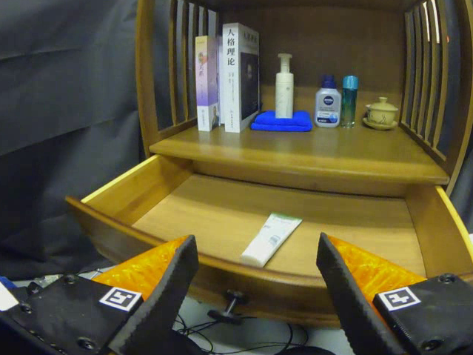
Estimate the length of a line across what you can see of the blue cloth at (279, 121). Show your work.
Actual span ≈ 12.7 cm
Opposite edges: (253, 121), (310, 121)
Span in pixels = 310 - 253 = 57 px
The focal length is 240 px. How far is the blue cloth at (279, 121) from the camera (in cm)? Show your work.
Distance = focal length × actual span / span in pixels = 240 × 12.7 / 57 = 53.5 cm
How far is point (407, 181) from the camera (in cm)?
30.8
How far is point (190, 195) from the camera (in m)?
0.46
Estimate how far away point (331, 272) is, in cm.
11.2
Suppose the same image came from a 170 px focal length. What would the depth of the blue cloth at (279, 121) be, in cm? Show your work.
Distance = focal length × actual span / span in pixels = 170 × 12.7 / 57 = 37.9 cm
